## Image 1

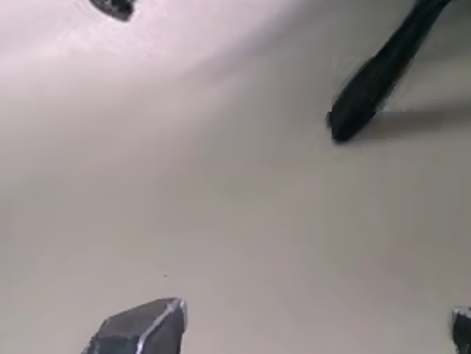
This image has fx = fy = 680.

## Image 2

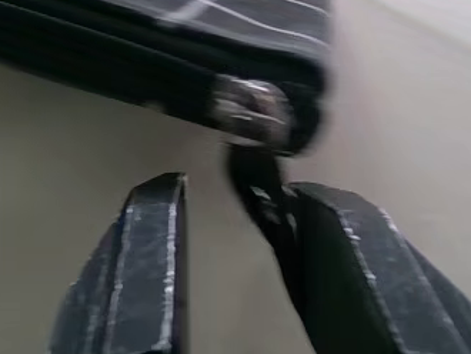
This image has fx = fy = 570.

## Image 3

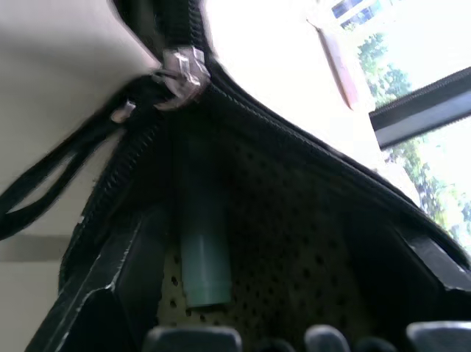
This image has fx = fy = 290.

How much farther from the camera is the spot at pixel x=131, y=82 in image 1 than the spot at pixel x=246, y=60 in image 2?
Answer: 16.7cm
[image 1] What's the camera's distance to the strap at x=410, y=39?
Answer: 19.3cm
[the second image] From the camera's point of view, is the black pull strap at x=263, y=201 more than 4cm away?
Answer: yes
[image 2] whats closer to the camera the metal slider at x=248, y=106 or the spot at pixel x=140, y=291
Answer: the spot at pixel x=140, y=291
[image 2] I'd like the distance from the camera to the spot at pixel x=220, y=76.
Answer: 9.0cm
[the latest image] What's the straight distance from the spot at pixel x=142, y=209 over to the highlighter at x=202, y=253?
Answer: 4.5cm
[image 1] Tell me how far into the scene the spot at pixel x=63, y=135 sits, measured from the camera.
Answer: 25.3cm
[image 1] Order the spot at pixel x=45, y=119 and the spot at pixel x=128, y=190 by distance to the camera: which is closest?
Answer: the spot at pixel x=128, y=190
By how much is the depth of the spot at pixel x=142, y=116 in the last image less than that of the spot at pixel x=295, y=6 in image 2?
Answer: 4.9cm
